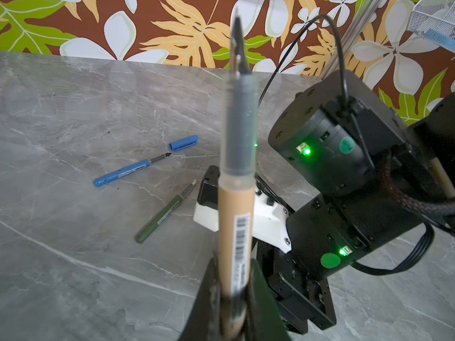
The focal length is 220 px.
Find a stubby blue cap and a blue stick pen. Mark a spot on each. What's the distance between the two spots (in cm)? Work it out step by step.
Stubby blue cap: pixel (183, 142), depth ≈ 40.2 cm
Blue stick pen: pixel (130, 171), depth ≈ 33.7 cm
Gap in the image plane ≈ 8.1 cm
Depth gap = 40.2 - 33.7 = 6.5 cm
Distance = √(gap in the image plane² + depth gap²) = √(8.1² + 6.5²) = 10.4 cm
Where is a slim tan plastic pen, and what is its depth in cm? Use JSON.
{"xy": [236, 208], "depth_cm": 6.2}
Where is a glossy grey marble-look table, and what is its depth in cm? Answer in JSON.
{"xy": [24, 226], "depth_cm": 25.6}
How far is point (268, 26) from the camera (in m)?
0.620
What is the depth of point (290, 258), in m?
0.187
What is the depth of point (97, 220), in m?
0.284
